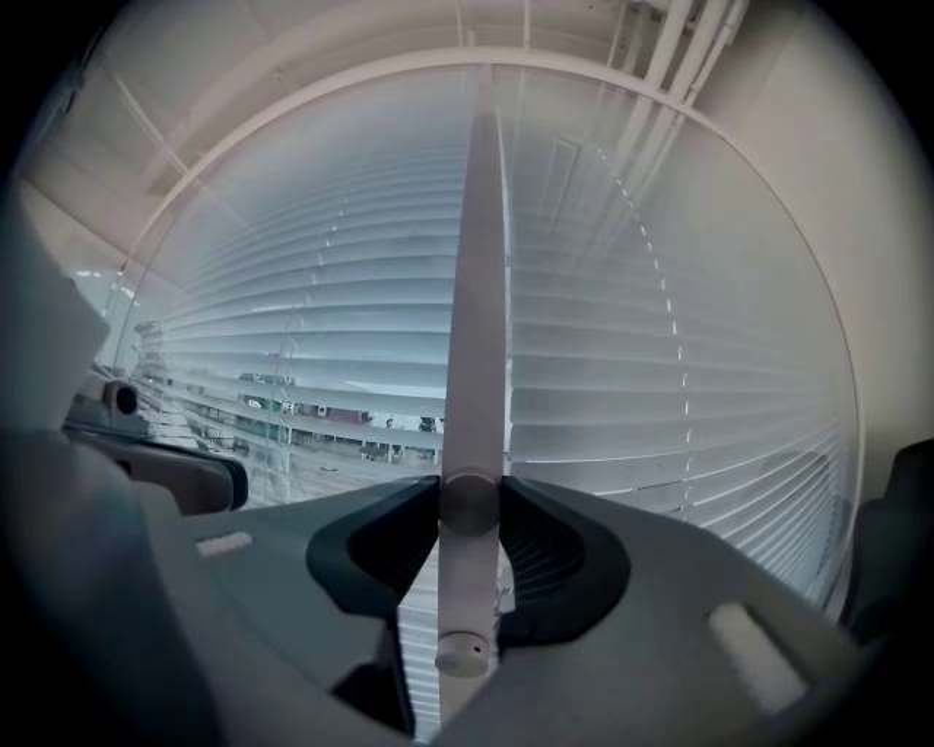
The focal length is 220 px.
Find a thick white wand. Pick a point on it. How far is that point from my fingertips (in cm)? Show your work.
Where the fingertips would meet: at (456, 473), depth ≈ 10.7 cm
Thick white wand: at (477, 350), depth ≈ 11.2 cm
Ahead = object depth - fingertip depth = 11.2 - 10.7 = 0.5 cm
Right of the fingertips ≈ 1.1 cm
Down from the fingertips ≈ -6.3 cm
Total distance = √(ahead² + right² + down²) = √(0.5² + 1.1² + (-6.3)²) = 6.4 cm
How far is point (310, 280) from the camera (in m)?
0.182
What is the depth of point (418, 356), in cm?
15.8
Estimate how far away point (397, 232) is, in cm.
18.5
